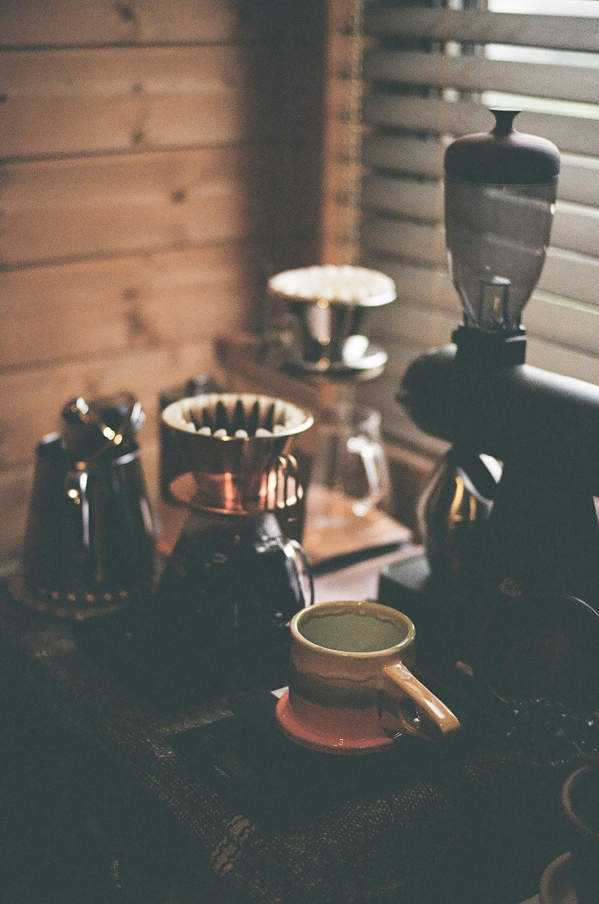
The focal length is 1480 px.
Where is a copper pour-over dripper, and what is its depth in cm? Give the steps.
Location: (233, 450)
Edges: (181, 461), (311, 425)
Size in pixels = √((311 − 181)² + (461 − 425)²) = 135 px
Physical size ≈ 11.0 cm
Distance from the camera = focal length × physical size / size in pixels = 1480 × 11.0 / 135 = 120.6 cm
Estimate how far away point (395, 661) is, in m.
1.104
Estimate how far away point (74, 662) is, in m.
1.257
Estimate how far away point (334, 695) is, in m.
1.107
